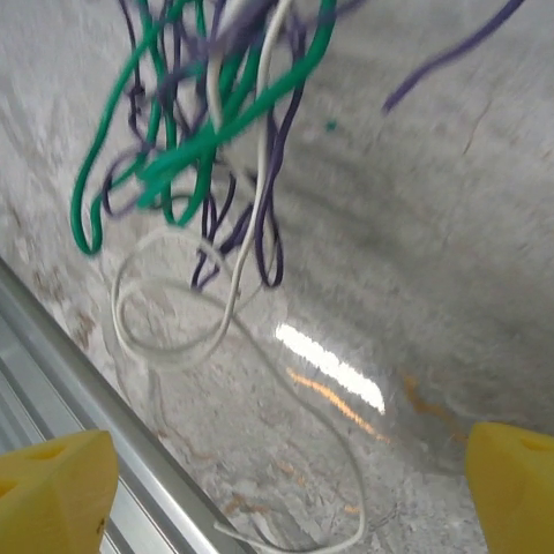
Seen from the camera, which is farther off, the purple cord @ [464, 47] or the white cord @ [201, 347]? the white cord
